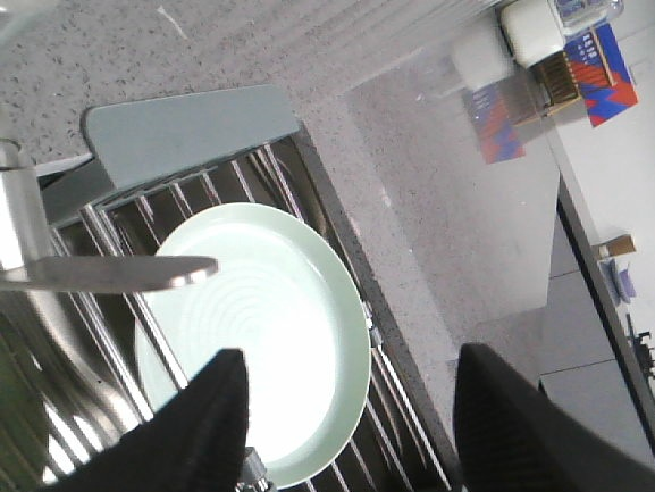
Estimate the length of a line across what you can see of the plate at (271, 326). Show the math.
Actual size ≈ 18.1 cm
Edge pixels: (187, 220), (353, 430)
Size in the image = √((353 − 187)² + (430 − 220)²) = 268 px
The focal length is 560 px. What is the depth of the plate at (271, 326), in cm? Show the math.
Distance from the camera = focal length × actual size ÷ size in the image = 560 × 18.1 ÷ 268 = 37.8 cm
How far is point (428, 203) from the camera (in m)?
0.624
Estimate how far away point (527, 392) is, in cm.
9.2
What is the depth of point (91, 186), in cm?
24.0
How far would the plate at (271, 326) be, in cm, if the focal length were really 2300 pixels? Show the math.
Distance from the camera = focal length × actual size ÷ size in the image = 2300 × 18.1 ÷ 268 = 155.3 cm
